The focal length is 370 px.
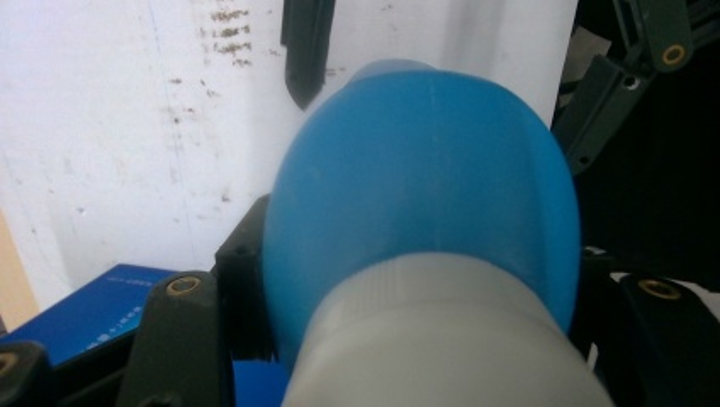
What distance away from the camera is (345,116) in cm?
7.5

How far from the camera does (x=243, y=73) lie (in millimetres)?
282

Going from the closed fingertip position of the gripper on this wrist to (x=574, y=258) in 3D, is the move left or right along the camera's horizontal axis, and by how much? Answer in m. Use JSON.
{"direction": "right", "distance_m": 0.035}

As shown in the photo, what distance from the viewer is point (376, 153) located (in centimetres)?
7.1

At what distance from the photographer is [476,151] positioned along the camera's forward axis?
0.232 ft

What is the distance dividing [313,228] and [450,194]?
0.03 metres

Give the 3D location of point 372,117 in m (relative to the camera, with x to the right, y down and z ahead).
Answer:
(0.002, -0.017, 0.073)

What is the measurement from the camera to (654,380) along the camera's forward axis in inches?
2.21

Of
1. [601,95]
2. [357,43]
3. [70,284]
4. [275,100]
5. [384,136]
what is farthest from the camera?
[70,284]

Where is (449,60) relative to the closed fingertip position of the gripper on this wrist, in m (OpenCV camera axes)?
(0.053, -0.109, 0.146)

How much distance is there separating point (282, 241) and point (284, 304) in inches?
0.51

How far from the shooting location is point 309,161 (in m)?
0.08

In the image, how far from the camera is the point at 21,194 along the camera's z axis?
1.168 feet

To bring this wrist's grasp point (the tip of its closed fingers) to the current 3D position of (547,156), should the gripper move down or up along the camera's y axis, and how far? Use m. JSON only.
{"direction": "up", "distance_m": 0.017}

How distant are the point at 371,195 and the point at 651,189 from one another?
423mm

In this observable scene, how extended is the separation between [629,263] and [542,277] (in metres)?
0.44

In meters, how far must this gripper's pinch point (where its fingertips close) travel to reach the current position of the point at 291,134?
0.20

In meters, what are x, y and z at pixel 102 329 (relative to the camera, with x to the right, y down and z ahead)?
(-0.200, 0.098, 0.283)

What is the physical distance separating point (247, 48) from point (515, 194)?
26.1 centimetres

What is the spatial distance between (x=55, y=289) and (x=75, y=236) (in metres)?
0.08

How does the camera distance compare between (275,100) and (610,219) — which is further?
(610,219)

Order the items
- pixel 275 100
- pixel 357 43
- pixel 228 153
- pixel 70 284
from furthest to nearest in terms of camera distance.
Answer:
pixel 70 284 → pixel 228 153 → pixel 275 100 → pixel 357 43

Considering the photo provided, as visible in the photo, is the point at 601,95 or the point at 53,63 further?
the point at 53,63

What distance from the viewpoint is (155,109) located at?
0.996 feet

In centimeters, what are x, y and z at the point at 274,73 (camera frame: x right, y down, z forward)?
(-6.5, -9.9, 27.9)

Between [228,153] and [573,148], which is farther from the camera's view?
[228,153]

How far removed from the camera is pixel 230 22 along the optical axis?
27.0 cm
